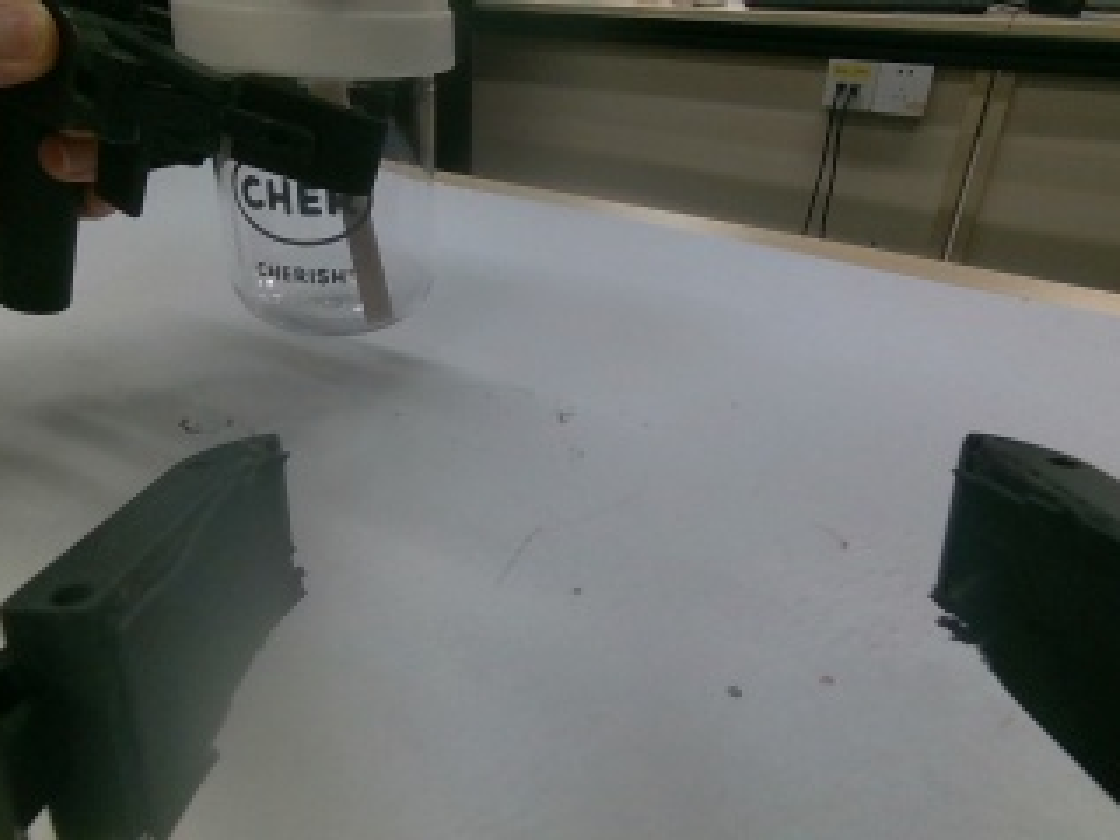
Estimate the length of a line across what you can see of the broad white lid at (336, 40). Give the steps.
Actual size ≈ 8.1 cm
Edge pixels: (176, 40), (453, 40)
Apparent size = 453 - 176 = 277 px
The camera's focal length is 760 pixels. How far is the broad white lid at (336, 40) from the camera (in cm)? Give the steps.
Distance = focal length · actual size / apparent size = 760 · 8.1 / 277 = 22.2 cm
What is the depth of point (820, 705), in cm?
16.5
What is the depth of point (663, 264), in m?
0.403
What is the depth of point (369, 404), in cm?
27.7
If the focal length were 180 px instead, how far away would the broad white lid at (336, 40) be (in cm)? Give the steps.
Distance = focal length · actual size / apparent size = 180 · 8.1 / 277 = 5.3 cm
